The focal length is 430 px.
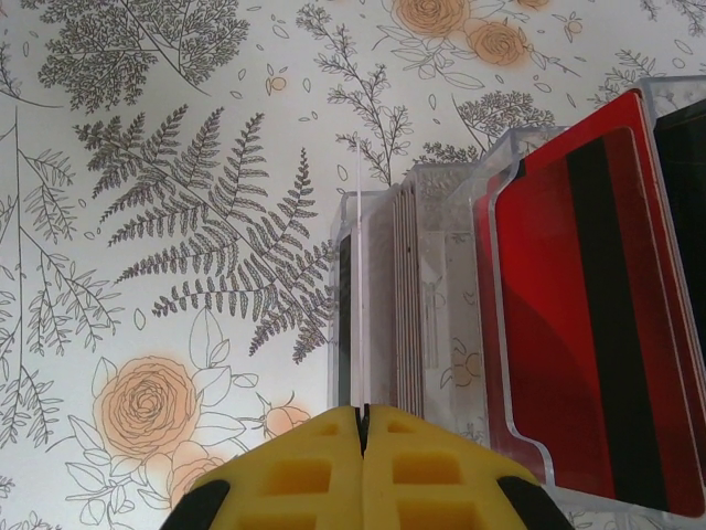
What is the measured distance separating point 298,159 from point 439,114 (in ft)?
0.239

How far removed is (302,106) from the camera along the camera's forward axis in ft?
0.693

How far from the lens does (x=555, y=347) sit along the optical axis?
112 millimetres

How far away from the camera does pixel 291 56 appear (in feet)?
0.719

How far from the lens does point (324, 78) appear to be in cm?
21.6

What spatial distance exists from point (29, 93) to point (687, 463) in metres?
0.288

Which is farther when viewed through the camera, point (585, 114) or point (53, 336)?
point (585, 114)

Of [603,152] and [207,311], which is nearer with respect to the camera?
[603,152]

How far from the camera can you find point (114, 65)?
8.51 inches

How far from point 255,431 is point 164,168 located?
0.412 feet

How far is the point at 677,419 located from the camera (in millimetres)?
86

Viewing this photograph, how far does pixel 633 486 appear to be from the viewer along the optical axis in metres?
0.091

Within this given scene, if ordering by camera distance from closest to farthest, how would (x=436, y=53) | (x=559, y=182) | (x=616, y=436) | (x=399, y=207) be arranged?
(x=616, y=436) < (x=559, y=182) < (x=399, y=207) < (x=436, y=53)

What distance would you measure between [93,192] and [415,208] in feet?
0.502

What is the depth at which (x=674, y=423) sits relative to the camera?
0.284 ft

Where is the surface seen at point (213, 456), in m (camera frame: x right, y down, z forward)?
(-0.056, 0.075, 0.168)

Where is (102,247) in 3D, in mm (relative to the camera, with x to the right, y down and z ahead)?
(-113, -7, 190)
